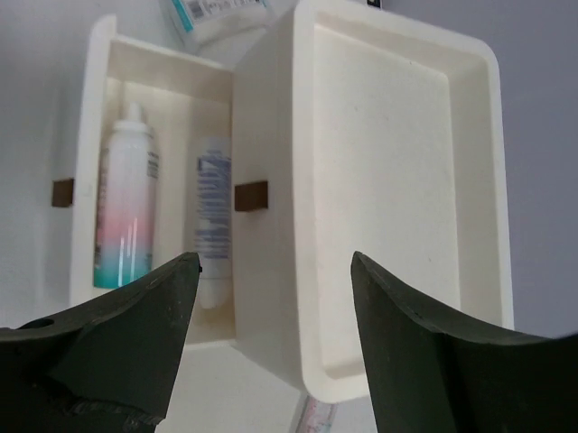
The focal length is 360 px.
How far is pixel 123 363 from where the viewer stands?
0.082m

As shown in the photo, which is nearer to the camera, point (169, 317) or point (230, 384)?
point (169, 317)

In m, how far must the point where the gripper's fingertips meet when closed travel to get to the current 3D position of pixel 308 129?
0.109

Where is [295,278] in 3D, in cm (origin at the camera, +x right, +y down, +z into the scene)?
(0.4, 3.4, 21.6)

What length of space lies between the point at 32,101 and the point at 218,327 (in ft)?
0.966

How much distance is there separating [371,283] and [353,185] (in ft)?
0.483

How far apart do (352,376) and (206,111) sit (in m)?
0.283

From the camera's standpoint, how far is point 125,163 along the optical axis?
11.06 inches

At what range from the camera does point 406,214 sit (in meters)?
0.283

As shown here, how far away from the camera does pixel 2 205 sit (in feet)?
1.100

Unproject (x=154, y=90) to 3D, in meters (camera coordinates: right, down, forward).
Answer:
(-0.130, -0.127, 0.341)

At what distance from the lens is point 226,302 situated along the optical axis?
1.150 feet

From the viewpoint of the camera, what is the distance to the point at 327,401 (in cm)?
22.2

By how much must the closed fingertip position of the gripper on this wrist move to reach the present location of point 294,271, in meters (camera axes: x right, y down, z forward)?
(0.010, 0.014, 0.067)

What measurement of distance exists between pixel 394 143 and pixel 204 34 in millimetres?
284

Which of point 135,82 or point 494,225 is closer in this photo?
point 494,225

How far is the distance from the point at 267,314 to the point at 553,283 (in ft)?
1.225

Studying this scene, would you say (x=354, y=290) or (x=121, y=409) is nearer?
(x=121, y=409)

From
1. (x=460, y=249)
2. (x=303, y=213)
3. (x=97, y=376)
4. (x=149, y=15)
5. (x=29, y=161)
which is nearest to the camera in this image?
(x=97, y=376)

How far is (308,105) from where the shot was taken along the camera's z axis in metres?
0.227

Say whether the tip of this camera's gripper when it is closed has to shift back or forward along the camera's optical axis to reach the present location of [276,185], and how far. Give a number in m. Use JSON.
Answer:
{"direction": "forward", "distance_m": 0.084}

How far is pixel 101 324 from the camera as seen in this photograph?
7.4cm

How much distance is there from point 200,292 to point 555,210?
0.418 metres

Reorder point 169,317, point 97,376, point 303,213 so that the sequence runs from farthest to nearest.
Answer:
point 303,213
point 169,317
point 97,376

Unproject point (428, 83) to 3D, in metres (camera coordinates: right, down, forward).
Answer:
(0.123, -0.122, 0.309)

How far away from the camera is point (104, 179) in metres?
0.273

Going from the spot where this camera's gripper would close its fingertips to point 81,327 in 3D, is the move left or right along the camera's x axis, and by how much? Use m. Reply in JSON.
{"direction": "left", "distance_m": 0.036}
